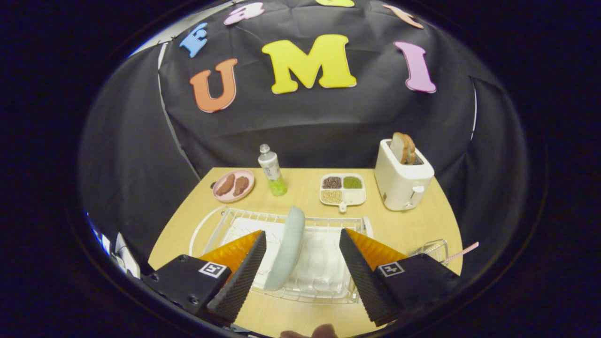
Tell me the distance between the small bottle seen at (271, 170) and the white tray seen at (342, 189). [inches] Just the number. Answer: 10.7
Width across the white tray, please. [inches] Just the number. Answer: 6.8
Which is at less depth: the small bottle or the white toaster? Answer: white toaster
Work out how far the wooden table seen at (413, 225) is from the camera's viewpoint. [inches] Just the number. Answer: 14.5
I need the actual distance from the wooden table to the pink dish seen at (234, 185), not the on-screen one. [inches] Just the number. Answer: 29.0
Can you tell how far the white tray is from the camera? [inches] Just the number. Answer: 21.9
